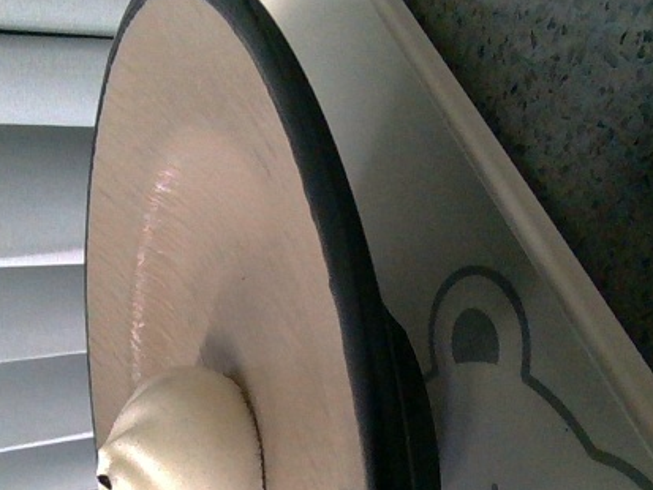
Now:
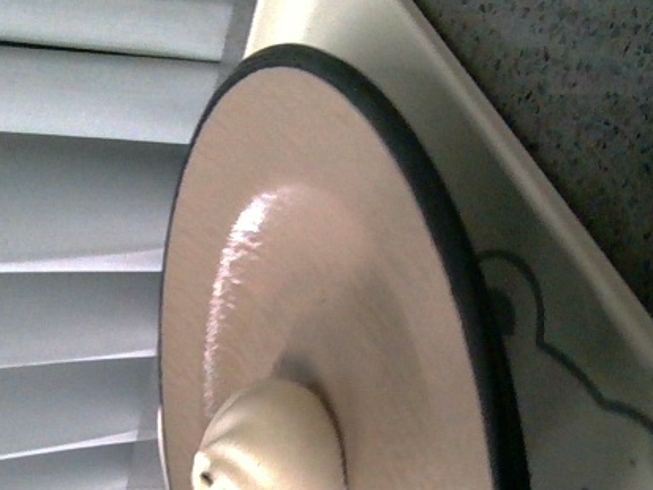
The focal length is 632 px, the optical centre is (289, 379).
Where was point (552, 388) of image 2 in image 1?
[538, 428]
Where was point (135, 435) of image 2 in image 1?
hidden
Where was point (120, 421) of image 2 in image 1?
hidden
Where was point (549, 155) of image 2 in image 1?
[537, 160]
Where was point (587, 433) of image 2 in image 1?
[576, 485]
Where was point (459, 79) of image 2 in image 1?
[437, 70]
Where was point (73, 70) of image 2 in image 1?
[52, 57]
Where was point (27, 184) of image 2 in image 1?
[16, 176]
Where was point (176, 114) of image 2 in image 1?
hidden
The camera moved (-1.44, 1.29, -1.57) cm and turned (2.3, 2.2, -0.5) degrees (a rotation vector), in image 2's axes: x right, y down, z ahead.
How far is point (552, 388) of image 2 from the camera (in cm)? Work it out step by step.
Match in image 1: (538, 428)
Lens distortion: small
Without the rotation = (538, 428) rotated by (-2.3, -2.2, 0.5) degrees = (511, 455)
Parallax in y = 455 - 388 = 67 px
Pixels from centre = 455 - 379 = 76 px
Depth = (focal length * move down - pixels from centre * move ahead) / parallax = (632 * 1.29 - 76 * (-1.57)) / 67 = (815.28 - (-119.32)) / 67 = 934.6 / 67 = 13.9 cm
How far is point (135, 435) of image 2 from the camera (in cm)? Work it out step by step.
Match in image 1: hidden, so can't triangulate
Estimated depth: about 67.7 cm
